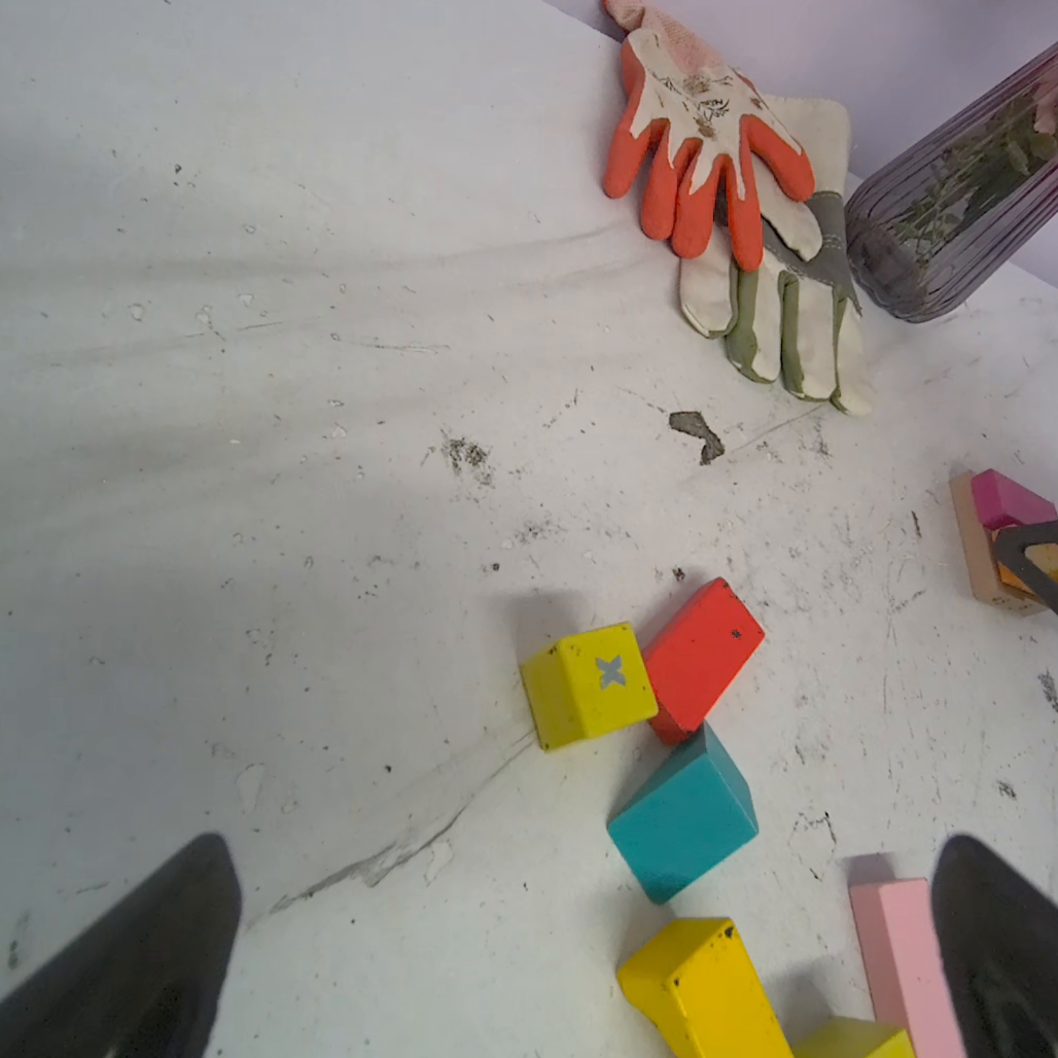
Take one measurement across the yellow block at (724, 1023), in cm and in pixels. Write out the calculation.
Real size ≈ 3.1 cm
Opposite edges: (671, 1048), (768, 1003)
Size in pixels = √((768 − 671)² + (1048 − 1003)²) = 107 px
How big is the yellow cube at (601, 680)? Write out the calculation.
Real size ≈ 3.9 cm
Opposite edges: (530, 702), (644, 668)
Size in pixels = √((644 − 530)² + (702 − 668)²) = 119 px
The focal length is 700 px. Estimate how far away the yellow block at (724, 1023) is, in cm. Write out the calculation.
Distance from the camera = focal length × real size ÷ size in pixels = 700 × 3.1 ÷ 107 = 20.3 cm
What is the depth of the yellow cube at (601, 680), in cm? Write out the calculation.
Distance from the camera = focal length × real size ÷ size in pixels = 700 × 3.9 ÷ 119 = 22.9 cm
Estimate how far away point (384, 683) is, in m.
0.214
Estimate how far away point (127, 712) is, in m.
0.179
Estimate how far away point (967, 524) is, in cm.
41.3
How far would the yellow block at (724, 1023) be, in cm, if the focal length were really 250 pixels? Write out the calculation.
Distance from the camera = focal length × real size ÷ size in pixels = 250 × 3.1 ÷ 107 = 7.2 cm
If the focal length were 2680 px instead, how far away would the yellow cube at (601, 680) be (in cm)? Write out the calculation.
Distance from the camera = focal length × real size ÷ size in pixels = 2680 × 3.9 ÷ 119 = 87.8 cm
